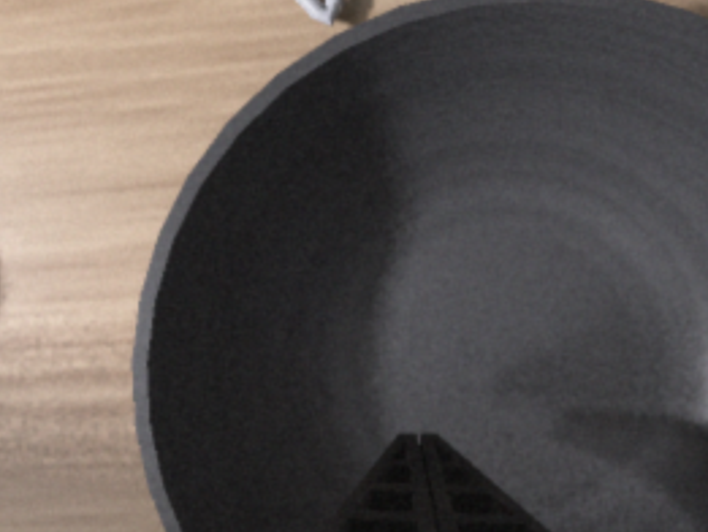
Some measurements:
How far away from the viewer does the bowl at (554, 302) sit? Use centimetres. No need to be exact.
=> That's 17 centimeters.
Along the viewing direction, how far away is the surface at (676, 145)? Use centimetres. No need to be exact.
=> Somewhere near 15 centimeters.
What's the depth to the surface at (503, 12)? Use centimetres. No need to be exact.
=> Roughly 13 centimeters.
what depth is the surface at (142, 422) at
Use centimetres. No need to be exact.
=> I'd estimate 14 centimeters.
Which one is farther, camera-wise: the surface at (386, 66) or the surface at (28, 36)?
=> It would be the surface at (28, 36).
Estimate how far the surface at (386, 66) lies from the surface at (503, 12) in the physical scene. Use centimetres. No need to be exact.
=> ~2 centimeters
What depth does the camera see the surface at (684, 256) at? Use centimetres. No need to be exact.
=> The surface at (684, 256) sits about 16 centimeters away.
From the bowl at (554, 302), how far is the surface at (684, 256)? Use centimetres. No need to be exact.
=> Roughly 3 centimeters.
